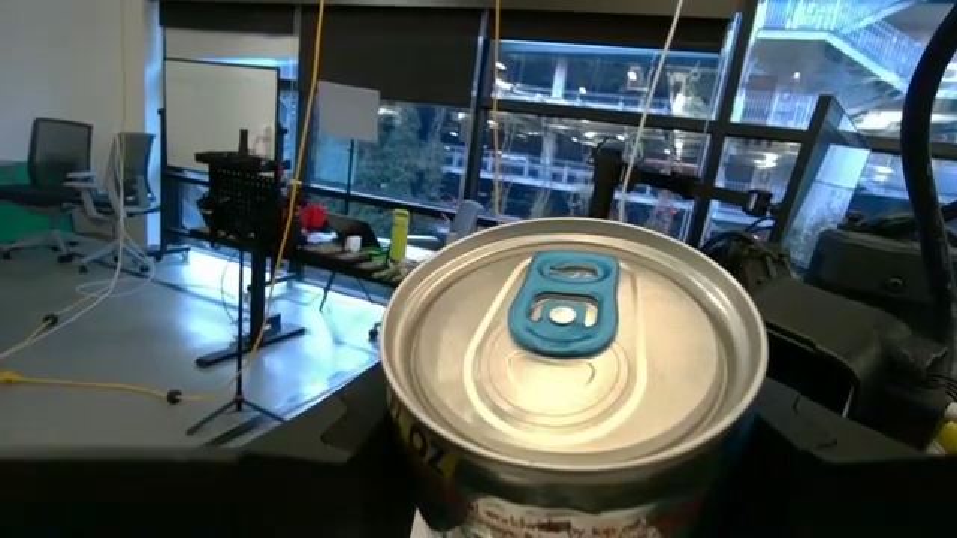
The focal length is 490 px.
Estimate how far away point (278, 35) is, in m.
3.68
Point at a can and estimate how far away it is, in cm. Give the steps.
Position in the image: (576, 341)
Opposite edges: (388, 378), (763, 378)
Apparent size = 763 - 388 = 375 px
Actual size ≈ 5.1 cm
Depth = focal length × actual size / apparent size = 490 × 5.1 / 375 = 6.7 cm
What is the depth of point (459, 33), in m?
3.30
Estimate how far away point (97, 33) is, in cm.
369.0
